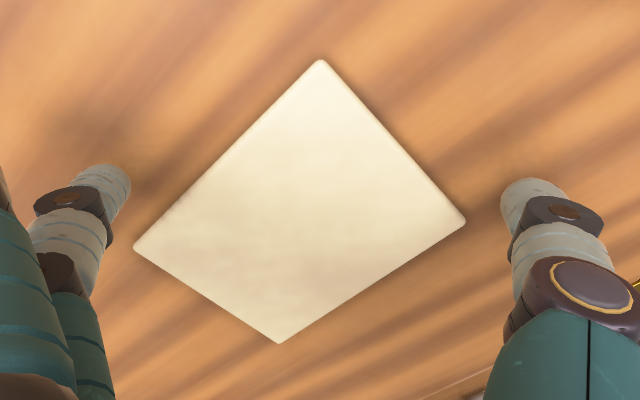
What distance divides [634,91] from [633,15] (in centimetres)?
4.1

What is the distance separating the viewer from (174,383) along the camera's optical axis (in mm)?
338

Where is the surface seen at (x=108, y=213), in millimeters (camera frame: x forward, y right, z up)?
(177, -104, -7)

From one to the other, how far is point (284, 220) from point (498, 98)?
5.64 inches

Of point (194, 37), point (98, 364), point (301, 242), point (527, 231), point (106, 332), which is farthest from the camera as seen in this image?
point (106, 332)

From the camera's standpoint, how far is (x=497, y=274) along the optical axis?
0.265m

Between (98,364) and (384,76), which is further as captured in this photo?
(384,76)

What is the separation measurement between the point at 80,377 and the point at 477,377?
196.2 centimetres

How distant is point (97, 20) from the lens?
0.179m

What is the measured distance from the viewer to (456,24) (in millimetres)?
180

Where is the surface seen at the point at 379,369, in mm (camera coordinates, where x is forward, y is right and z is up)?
(325, 54, -153)

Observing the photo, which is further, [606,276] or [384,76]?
[384,76]

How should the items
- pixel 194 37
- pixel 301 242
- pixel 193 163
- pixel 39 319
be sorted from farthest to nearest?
pixel 301 242 → pixel 193 163 → pixel 194 37 → pixel 39 319

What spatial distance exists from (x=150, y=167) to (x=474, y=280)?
238mm

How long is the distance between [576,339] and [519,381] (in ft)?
0.072

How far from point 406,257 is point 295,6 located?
0.167 metres

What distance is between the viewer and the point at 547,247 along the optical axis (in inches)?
5.63

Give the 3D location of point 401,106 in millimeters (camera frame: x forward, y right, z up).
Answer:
(201, 45, 52)

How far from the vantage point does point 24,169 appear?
0.223 meters

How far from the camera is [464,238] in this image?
0.248 m

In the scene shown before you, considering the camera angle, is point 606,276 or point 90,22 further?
point 90,22

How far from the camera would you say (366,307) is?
28.4cm

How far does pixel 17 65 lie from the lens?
19.1 cm
